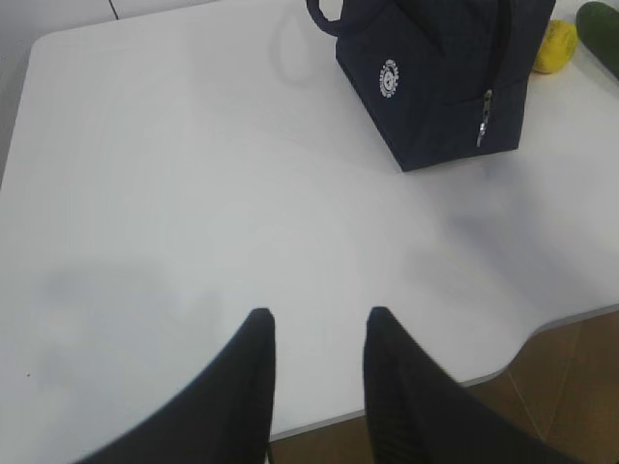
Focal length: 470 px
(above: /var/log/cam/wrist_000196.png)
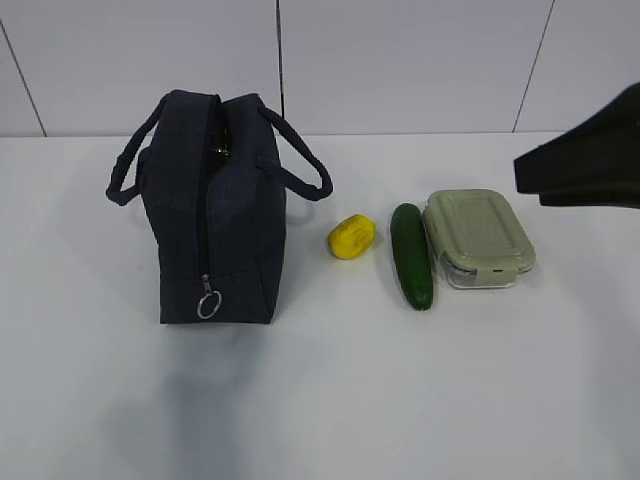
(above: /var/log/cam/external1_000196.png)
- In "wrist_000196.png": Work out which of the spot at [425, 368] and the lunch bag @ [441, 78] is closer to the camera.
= spot at [425, 368]
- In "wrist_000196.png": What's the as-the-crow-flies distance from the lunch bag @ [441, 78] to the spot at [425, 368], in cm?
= 33.7
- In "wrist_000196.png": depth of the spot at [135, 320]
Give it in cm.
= 39.0
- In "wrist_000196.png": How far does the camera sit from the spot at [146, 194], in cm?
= 47.2
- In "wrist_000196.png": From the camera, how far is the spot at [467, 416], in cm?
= 7.3
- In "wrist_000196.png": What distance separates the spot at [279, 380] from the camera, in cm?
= 35.0
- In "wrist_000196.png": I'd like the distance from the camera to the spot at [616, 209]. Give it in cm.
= 41.1
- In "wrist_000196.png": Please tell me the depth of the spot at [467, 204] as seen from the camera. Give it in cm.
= 42.9
